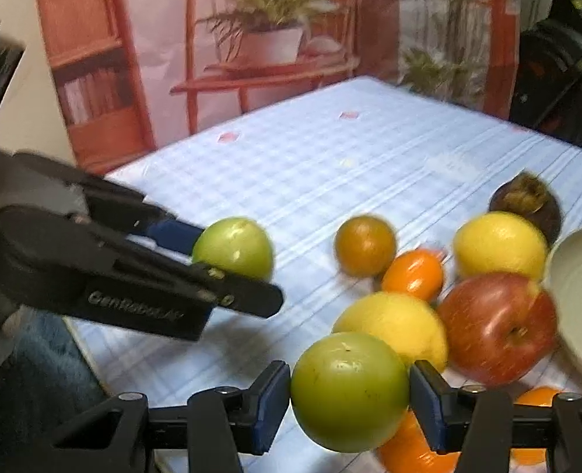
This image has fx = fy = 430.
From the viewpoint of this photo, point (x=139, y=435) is 7.6 centimetres away.
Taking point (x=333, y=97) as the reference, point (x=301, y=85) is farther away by 40.6 centimetres.
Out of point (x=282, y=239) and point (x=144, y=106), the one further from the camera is point (x=144, y=106).
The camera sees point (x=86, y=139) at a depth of 98.5 centimetres.
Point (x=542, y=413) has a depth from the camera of 8.0 centimetres.
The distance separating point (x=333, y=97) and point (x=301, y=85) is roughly 44.0 centimetres.
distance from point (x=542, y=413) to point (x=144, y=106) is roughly 105.4 centimetres
